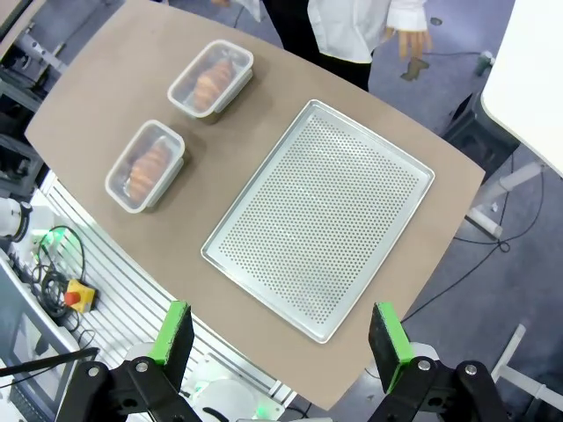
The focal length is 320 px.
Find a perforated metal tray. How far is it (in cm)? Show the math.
Pixel: (305, 236)
Opposite edges: (260, 301), (377, 134)
Span in the image = √((377 − 260)² + (301 − 134)²) = 204 px
Actual span ≈ 41.0 cm
Depth = focal length × actual span ÷ span in the image = 320 × 41.0 ÷ 204 = 64.3 cm
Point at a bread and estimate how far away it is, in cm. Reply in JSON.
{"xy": [147, 170], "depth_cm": 65.3}
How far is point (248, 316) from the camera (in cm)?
60.7
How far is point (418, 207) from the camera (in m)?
0.60
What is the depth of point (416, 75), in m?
1.58
